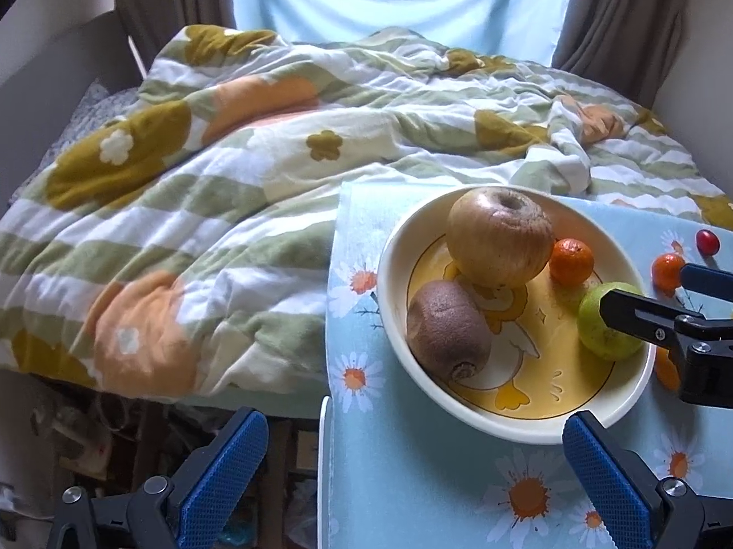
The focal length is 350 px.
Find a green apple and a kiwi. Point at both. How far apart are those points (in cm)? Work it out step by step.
Green apple: pixel (608, 343), depth ≈ 20.5 cm
Kiwi: pixel (449, 338), depth ≈ 18.6 cm
Offset in the image plane ≈ 10.7 cm
Depth offset = 20.5 - 18.6 = 1.9 cm
Distance = sqrt(offset in the image plane^2 + depth offset^2) = sqrt(10.7^2 + 1.9^2) = 10.9 cm
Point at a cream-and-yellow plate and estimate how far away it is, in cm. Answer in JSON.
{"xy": [538, 376], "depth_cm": 22.1}
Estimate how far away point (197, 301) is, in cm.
42.8
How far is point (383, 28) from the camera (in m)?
0.945
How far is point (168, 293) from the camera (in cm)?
44.8
